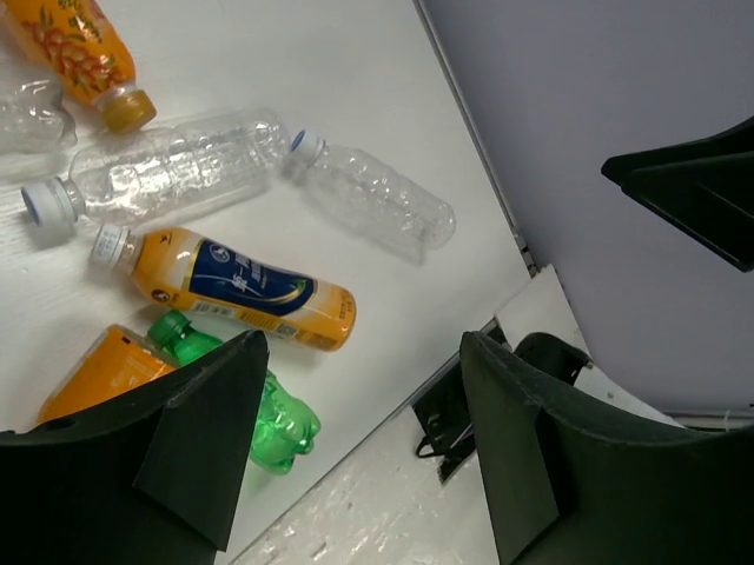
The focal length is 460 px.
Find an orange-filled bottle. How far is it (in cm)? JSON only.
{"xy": [64, 34], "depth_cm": 32.1}
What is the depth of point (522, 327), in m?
0.690
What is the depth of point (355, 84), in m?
0.565
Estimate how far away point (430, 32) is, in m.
0.685
